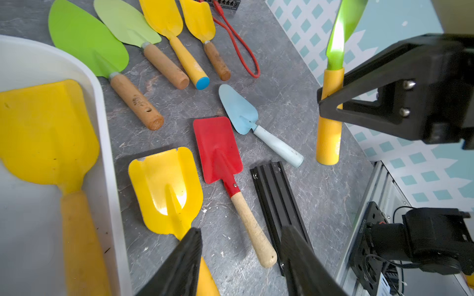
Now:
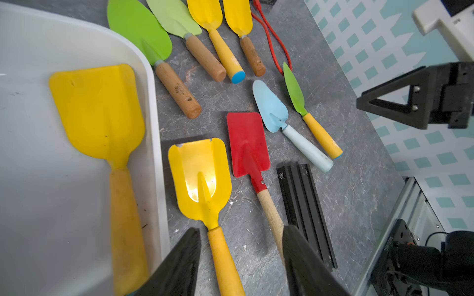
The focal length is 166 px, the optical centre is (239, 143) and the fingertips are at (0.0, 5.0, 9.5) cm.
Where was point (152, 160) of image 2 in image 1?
[105, 179]
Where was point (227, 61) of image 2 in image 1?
[189, 68]
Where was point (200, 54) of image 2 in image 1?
[160, 63]
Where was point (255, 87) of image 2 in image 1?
[222, 91]
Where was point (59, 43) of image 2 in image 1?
out of view
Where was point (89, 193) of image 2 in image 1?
[37, 224]
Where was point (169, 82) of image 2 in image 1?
[126, 95]
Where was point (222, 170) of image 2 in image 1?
[192, 179]
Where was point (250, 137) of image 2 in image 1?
[220, 141]
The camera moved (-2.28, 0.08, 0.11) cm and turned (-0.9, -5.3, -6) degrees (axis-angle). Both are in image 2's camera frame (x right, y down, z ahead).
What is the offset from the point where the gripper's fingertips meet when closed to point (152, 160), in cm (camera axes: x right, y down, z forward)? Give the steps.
Match in image 1: (105, 179)
Lens distortion: small
Without the rotation = (105, 179) rotated by (0.9, 5.3, 6) degrees = (126, 162)
Shift in x = 126 - 152 = -26 px
Pixels from centre = 126 - 239 = -113 px
Depth = (focal length × move right - pixels from centre × move ahead) / shift = (166 × (-2.28) - (-113) × 0.11) / (-26) = (-378.48 - (-12.43)) / (-26) = -366.05 / (-26) = 14.1 cm
Right of the camera = (x - centre x) × depth / focal length = (152 - 239) × 14.1 / 166 = -7.4 cm
Down from the camera = (y - centre y) × depth / focal length = (160 - 143) × 14.1 / 166 = 1.4 cm
From the fingertips = (right, down, depth) - fingertips = (-7.4, 1.4, 14.1) - (0.0, 5.0, 9.5) = (-7.4, -3.6, 4.6) cm
Between the fingers? no
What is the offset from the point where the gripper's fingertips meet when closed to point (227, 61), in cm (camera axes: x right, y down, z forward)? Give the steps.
Match in image 1: (189, 68)
Lens distortion: small
Without the rotation = (189, 68) rotated by (0.9, 5.3, 6) degrees = (213, 62)
Shift in x = 213 - 227 = -14 px
Pixels from centre = 213 - 239 = -26 px
Depth = (focal length × move right - pixels from centre × move ahead) / shift = (166 × (-2.28) - (-26) × 0.11) / (-14) = (-378.48 - (-2.86)) / (-14) = -375.62 / (-14) = 26.8 cm
Right of the camera ≈ -2.0 cm
Down from the camera ≈ -12.4 cm
From the fingertips = (right, down, depth) - fingertips = (-2.0, -12.4, 26.8) - (0.0, 5.0, 9.5) = (-2.0, -17.4, 17.3) cm
Between the fingers? no
